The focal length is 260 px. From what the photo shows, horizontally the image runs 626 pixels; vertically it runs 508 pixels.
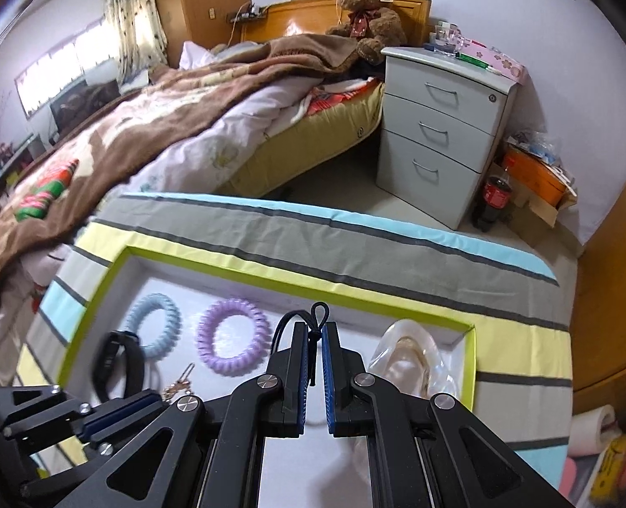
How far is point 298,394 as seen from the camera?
7.1 centimetres

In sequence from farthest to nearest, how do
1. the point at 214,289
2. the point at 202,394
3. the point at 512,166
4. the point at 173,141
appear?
the point at 512,166, the point at 173,141, the point at 214,289, the point at 202,394

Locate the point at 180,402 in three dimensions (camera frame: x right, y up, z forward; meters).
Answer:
(-0.040, -0.044, 0.061)

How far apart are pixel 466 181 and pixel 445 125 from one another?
0.643 feet

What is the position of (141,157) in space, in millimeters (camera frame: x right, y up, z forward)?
(-383, 222, 452)

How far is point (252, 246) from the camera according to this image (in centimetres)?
21.4

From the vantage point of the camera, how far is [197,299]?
0.183 m

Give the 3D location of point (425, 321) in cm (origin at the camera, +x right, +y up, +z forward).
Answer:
(6.7, -4.0, 14.0)

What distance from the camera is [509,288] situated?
0.566ft

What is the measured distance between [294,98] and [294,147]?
15.3 centimetres

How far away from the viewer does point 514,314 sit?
0.159 m

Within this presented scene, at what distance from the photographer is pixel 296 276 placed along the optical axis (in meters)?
0.194

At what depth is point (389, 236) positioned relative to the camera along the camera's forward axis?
0.695 feet

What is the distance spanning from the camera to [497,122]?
19.74 inches

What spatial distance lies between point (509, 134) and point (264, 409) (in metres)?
1.176

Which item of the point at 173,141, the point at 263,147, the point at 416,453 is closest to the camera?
the point at 416,453

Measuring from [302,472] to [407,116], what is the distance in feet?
2.922

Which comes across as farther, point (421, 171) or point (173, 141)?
point (421, 171)

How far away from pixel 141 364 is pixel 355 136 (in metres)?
0.833

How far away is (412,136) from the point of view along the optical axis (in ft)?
2.456

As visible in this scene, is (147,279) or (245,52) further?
(245,52)

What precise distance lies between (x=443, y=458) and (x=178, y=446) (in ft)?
0.221

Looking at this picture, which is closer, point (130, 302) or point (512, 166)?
point (130, 302)
